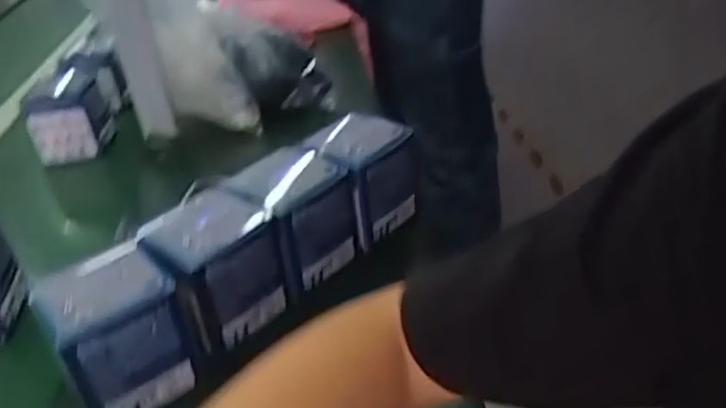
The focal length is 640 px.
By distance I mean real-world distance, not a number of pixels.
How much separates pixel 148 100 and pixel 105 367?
1.448 feet

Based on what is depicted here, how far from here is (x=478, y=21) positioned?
1409 millimetres

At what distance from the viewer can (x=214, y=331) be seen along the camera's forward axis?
0.48m

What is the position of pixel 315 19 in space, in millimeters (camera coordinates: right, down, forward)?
(-88, -338, 1182)

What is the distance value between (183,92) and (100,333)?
435 millimetres

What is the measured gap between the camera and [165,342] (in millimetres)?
428

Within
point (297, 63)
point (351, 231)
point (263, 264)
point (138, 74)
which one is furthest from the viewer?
point (297, 63)

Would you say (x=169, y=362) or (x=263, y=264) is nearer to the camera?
(x=169, y=362)

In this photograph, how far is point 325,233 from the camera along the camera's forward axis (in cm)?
54.3

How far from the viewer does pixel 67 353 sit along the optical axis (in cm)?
40.6

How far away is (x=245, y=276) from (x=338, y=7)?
2.714 ft

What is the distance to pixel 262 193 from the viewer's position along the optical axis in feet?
1.90

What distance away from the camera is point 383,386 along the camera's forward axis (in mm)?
324

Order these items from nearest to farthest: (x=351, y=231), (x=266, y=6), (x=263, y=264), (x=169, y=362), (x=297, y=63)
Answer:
1. (x=169, y=362)
2. (x=263, y=264)
3. (x=351, y=231)
4. (x=297, y=63)
5. (x=266, y=6)

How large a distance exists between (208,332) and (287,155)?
0.17 metres

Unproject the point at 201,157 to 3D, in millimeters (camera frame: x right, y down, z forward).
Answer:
(-211, -60, 843)

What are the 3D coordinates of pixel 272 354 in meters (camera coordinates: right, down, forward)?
(-0.043, 0.071, 0.306)

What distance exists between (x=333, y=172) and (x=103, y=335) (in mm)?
223

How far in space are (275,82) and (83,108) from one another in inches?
9.46

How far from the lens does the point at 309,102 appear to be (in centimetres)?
89.1

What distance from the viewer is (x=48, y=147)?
850 mm
